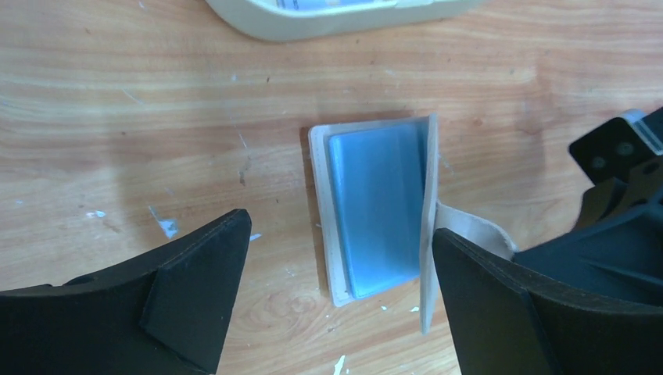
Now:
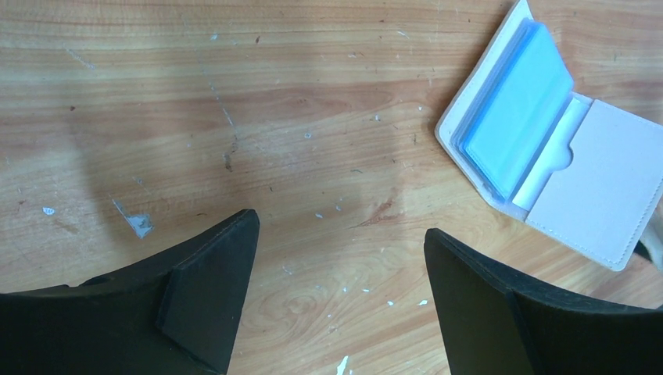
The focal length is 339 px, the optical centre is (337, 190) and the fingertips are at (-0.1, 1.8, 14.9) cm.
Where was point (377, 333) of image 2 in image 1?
[371, 336]
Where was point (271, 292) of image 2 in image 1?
[276, 291]
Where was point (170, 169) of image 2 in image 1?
[195, 183]
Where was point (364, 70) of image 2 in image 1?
[357, 103]
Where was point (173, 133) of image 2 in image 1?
[199, 154]
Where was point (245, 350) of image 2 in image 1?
[252, 343]
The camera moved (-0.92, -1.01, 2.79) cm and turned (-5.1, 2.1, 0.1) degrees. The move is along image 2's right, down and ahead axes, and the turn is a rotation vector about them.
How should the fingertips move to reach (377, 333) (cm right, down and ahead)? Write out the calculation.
Same point in image 1: (371, 336)
Lens distortion: small
With the camera's turn undone = (371, 336) rotated by (5.1, -2.1, -0.1) degrees = (358, 301)
Disparity in y = 301 - 333 = -32 px
Pixels from centre = 301 - 190 = 111 px
Depth = (focal length * move down - pixels from centre * move ahead) / disparity = (339 * (-1.01) - 111 * 2.79) / (-32) = (-342.39 - 309.69) / (-32) = -652.08 / (-32) = 20.4 cm
Right of the camera = (x - centre x) * depth / focal length = (377 - 337) * 20.4 / 339 = 2.4 cm
Down from the camera = (y - centre y) * depth / focal length = (333 - 190) * 20.4 / 339 = 8.6 cm
From the fingertips = (right, down, depth) - fingertips = (2.4, 8.6, 20.4) - (-0.1, 1.8, 14.9) = (2.5, 6.8, 5.5) cm
Between the fingers? no
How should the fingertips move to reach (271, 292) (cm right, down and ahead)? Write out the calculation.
Same point in image 1: (276, 291)
Lens distortion: small
With the camera's turn undone = (276, 291) rotated by (5.1, -2.1, -0.1) degrees = (265, 260)
Disparity in y = 260 - 292 = -32 px
Pixels from centre = 260 - 190 = 70 px
Depth = (focal length * move down - pixels from centre * move ahead) / disparity = (339 * (-1.01) - 70 * 2.79) / (-32) = (-342.39 - 195.3) / (-32) = -537.69 / (-32) = 16.8 cm
Right of the camera = (x - centre x) * depth / focal length = (271 - 337) * 16.8 / 339 = -3.3 cm
Down from the camera = (y - centre y) * depth / focal length = (292 - 190) * 16.8 / 339 = 5.1 cm
From the fingertips = (right, down, depth) - fingertips = (-3.3, 5.1, 16.8) - (-0.1, 1.8, 14.9) = (-3.2, 3.3, 1.9) cm
Between the fingers? no
